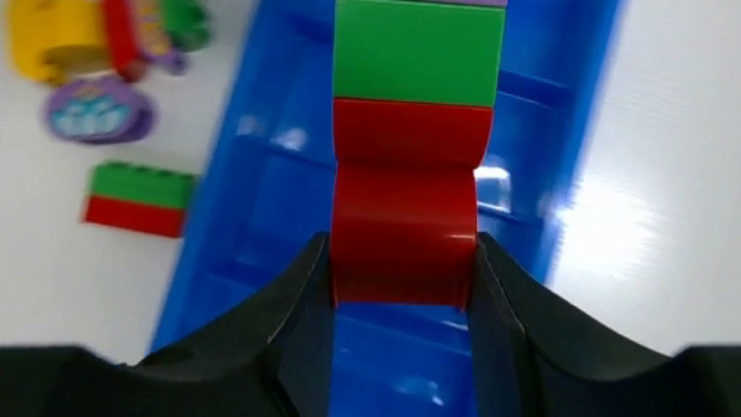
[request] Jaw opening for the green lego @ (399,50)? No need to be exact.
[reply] Probably around 19 mm.
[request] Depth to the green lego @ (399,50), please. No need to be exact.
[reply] 111 mm, roughly.
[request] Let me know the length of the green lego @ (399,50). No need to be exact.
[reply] Approximately 32 mm.
